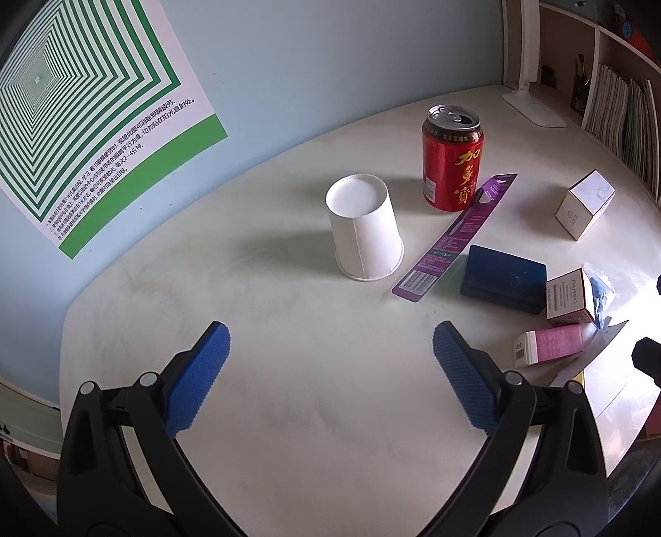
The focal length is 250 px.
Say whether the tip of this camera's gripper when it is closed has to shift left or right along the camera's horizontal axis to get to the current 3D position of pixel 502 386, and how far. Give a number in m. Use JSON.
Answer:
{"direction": "right", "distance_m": 0.054}

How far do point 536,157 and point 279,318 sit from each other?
1.499ft

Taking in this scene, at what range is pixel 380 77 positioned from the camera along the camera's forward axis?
398 mm

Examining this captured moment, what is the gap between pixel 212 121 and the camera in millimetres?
358

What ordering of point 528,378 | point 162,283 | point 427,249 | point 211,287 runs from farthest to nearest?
point 162,283 → point 211,287 → point 427,249 → point 528,378

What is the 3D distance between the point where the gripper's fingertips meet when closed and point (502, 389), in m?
0.090

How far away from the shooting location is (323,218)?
0.319 m

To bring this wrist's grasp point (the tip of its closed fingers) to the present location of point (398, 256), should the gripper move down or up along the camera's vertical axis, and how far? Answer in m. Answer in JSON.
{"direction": "up", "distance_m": 0.036}

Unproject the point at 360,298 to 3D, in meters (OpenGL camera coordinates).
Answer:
(0.029, -0.039, -0.247)

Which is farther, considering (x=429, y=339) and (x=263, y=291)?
(x=263, y=291)

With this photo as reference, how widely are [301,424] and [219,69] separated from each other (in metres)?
0.486

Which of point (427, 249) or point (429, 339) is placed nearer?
point (429, 339)

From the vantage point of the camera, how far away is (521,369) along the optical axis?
0.163 m

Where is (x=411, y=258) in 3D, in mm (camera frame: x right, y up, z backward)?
(84, -1, -257)

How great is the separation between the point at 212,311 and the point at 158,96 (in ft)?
1.167

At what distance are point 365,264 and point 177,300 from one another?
0.263 metres

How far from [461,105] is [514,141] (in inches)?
6.41

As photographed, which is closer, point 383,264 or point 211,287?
point 383,264

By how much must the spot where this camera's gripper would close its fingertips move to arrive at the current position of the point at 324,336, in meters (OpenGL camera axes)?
(-0.006, -0.039, -0.103)

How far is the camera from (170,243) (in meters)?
0.386

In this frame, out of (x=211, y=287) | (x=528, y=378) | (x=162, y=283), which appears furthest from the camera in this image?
(x=162, y=283)

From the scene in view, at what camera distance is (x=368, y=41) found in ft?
1.097

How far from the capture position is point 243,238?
33.8 centimetres

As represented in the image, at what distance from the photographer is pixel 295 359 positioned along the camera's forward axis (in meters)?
0.227

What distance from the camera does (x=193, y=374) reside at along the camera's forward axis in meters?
0.073

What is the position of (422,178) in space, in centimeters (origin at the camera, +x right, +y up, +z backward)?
(12.4, 10.7, -31.9)

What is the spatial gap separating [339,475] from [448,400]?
11.2 centimetres
